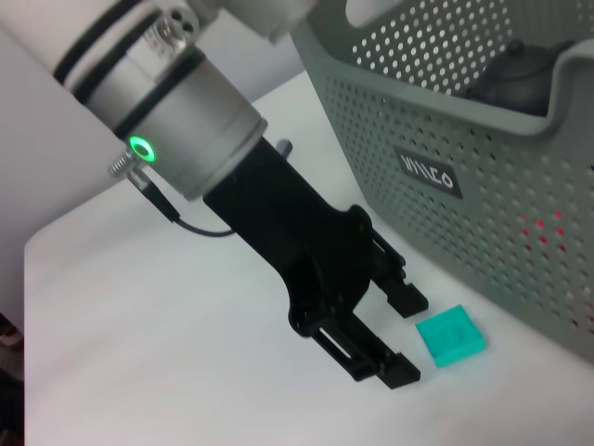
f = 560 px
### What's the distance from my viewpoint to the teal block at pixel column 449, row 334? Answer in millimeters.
334 millimeters.

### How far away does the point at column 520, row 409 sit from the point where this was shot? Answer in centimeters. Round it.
29 centimeters.

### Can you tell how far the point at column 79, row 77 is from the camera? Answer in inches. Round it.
9 inches.

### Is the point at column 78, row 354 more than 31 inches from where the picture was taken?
Nope.

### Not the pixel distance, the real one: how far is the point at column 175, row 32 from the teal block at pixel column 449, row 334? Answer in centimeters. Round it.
22 centimeters.

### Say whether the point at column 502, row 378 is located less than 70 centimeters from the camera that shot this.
Yep.

